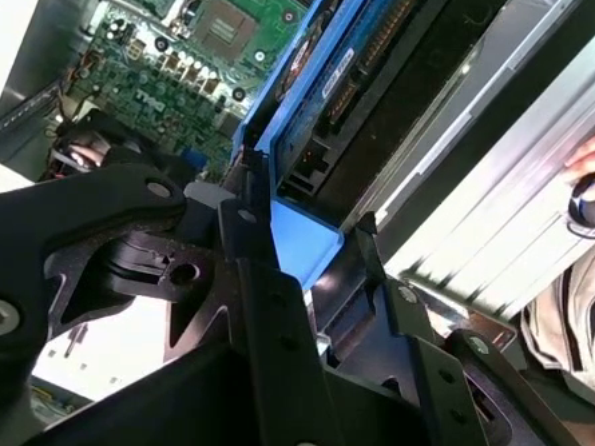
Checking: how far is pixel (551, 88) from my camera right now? 48.3 centimetres.
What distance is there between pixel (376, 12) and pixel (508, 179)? Around 43.0 centimetres.
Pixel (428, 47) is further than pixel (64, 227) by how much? Around 5.2 centimetres, I think.
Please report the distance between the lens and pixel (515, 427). That's 10.4 centimetres.
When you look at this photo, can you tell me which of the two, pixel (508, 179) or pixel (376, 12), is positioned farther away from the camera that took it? That would be pixel (508, 179).
